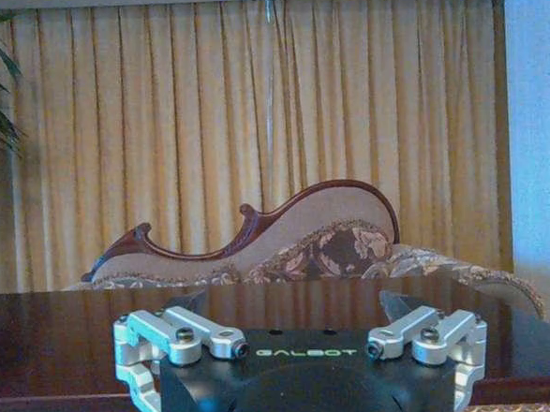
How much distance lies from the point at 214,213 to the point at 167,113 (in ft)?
2.415

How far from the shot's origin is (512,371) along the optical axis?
1.199ft

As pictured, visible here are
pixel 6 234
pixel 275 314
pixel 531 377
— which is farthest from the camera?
pixel 6 234

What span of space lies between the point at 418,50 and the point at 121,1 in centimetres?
200.1

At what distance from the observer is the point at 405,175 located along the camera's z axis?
2514mm

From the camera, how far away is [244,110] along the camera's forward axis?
2472 millimetres

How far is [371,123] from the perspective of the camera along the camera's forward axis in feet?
8.242

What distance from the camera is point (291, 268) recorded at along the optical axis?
168.4 cm

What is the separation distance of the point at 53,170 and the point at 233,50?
1.471 m

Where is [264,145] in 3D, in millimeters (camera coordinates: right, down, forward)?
(-69, -406, 2483)

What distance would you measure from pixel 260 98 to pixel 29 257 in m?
1.910

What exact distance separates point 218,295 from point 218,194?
6.003 ft

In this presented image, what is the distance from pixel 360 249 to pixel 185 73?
167.9 centimetres

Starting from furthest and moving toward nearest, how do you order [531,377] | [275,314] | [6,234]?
[6,234] > [275,314] > [531,377]

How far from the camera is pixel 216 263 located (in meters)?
1.926

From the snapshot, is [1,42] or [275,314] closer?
[275,314]

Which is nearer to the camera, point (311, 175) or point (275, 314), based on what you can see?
point (275, 314)

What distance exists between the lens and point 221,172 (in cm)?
248.0

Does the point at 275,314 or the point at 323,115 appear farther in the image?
the point at 323,115

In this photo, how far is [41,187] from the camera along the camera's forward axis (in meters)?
2.477

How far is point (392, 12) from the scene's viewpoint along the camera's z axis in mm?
2505

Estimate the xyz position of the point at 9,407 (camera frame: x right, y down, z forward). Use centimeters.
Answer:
(-26.6, 20.3, 36.1)

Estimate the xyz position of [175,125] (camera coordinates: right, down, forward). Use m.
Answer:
(-0.669, -0.540, 2.482)
